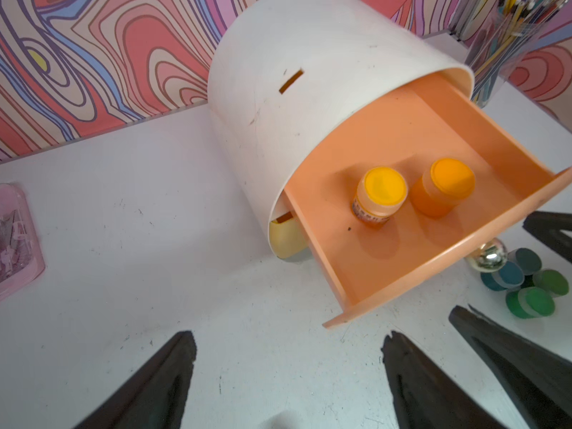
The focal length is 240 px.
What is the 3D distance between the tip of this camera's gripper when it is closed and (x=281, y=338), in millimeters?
248

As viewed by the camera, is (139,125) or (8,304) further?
(139,125)

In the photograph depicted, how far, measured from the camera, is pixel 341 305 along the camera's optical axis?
6.00 inches

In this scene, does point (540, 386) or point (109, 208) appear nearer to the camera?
point (540, 386)

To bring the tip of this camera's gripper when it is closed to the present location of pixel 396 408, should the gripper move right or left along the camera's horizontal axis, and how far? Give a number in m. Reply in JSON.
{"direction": "right", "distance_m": 0.039}

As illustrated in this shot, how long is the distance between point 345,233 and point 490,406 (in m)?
0.286

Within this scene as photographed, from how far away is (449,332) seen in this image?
31.5 centimetres

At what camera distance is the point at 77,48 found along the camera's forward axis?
40.8 cm

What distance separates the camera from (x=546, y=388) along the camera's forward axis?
12.4 cm

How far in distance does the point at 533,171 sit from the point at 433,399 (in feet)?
0.703

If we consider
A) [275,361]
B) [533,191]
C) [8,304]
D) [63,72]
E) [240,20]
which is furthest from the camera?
[63,72]

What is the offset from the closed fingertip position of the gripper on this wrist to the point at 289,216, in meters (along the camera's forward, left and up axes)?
(0.116, -0.002, 0.047)

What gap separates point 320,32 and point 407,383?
22.2 cm

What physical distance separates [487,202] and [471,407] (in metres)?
0.194

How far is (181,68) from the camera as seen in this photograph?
49.1 centimetres

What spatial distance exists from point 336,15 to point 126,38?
1.369ft

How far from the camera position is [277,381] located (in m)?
0.300

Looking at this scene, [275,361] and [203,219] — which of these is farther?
[203,219]

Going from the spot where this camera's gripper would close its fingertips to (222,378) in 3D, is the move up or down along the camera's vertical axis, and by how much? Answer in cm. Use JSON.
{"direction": "down", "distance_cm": 14.3}

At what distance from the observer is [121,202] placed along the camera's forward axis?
16.74 inches

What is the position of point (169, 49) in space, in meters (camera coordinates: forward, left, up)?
(0.459, 0.222, 0.297)

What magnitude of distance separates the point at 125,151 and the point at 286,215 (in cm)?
42.8

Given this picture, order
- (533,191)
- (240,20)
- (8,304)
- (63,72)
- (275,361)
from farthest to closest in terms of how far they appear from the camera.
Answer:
(63,72) → (8,304) → (275,361) → (240,20) → (533,191)

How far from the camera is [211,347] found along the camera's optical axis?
0.320m

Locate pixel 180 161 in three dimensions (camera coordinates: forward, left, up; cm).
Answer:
(45.9, 20.1, 9.5)

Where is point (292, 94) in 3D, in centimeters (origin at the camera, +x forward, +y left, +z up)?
(17.5, -0.5, 8.3)

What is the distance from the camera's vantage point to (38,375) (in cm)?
31.5
